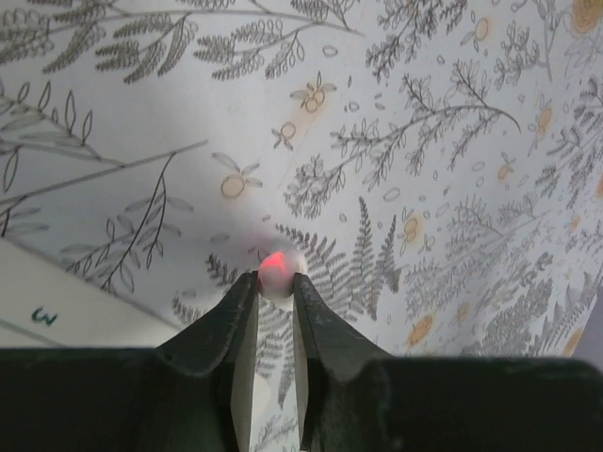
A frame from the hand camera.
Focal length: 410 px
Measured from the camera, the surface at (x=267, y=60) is 128 millimeters away.
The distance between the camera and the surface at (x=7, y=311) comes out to 107 millimeters.
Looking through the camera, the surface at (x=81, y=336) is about 123 millimeters away.
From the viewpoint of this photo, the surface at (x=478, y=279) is 277 millimeters away.
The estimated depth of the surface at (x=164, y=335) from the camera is 142 millimeters.
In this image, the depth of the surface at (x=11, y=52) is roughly 89 millimeters.
